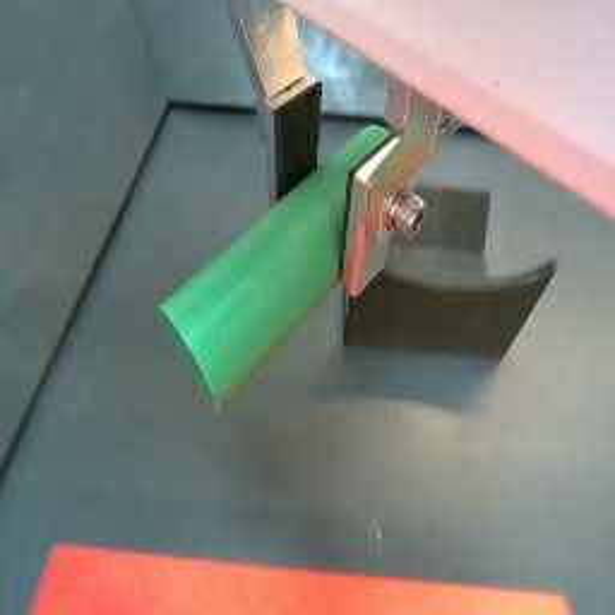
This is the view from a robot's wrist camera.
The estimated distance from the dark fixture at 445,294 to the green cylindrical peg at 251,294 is 15.9 centimeters.
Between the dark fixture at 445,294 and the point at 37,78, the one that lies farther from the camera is the point at 37,78.
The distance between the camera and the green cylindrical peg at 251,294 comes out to 12.7 centimeters.
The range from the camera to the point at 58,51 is 32.6 centimeters.
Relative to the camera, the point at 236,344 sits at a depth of 12.3 centimeters.
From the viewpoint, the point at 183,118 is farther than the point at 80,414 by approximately 16.7 centimeters.
